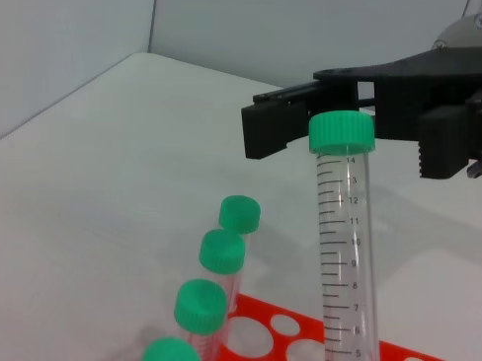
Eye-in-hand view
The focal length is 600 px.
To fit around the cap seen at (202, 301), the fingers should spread 2.0 centimetres.
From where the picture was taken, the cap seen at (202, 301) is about 24.3 centimetres away.
